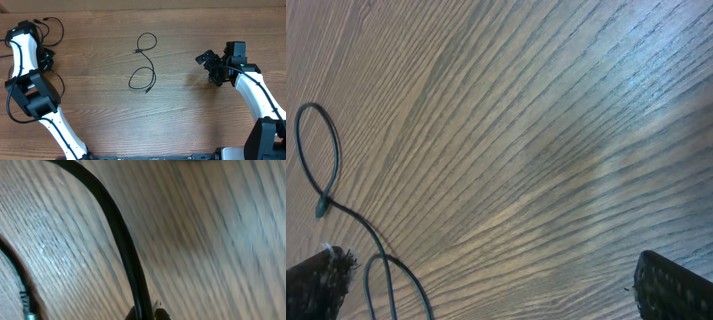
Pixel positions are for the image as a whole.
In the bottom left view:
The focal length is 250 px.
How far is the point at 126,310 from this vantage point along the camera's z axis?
0.544ft

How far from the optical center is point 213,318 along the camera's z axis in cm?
15.7

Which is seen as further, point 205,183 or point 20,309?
point 20,309

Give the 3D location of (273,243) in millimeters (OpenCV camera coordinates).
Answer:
(71, 2, 133)

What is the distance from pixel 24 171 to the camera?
0.461ft

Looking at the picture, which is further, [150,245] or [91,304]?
[91,304]

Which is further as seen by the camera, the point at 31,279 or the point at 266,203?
the point at 31,279

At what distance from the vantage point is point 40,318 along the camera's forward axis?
17.9cm

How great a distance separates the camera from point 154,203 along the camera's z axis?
135 mm

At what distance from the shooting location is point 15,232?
0.511ft

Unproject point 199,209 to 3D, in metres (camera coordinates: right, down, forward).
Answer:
(0.031, -0.017, 0.133)

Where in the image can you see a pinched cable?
(114, 219)

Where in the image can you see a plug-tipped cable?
[7, 252]

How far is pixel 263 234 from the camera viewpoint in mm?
132

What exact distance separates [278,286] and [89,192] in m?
0.122

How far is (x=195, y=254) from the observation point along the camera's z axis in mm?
143

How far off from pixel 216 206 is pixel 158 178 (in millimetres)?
34

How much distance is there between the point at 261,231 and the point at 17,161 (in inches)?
5.50
